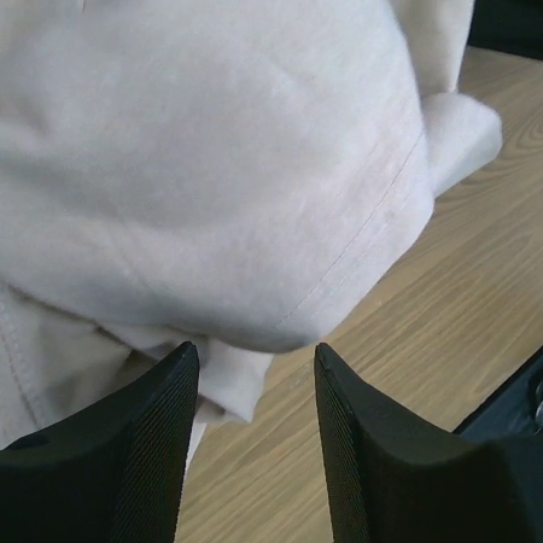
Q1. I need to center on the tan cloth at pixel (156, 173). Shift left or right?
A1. Confirmed: left.

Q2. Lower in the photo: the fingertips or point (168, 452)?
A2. In the photo, point (168, 452) appears lower than the fingertips.

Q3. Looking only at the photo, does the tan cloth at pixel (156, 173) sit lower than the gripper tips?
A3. No.

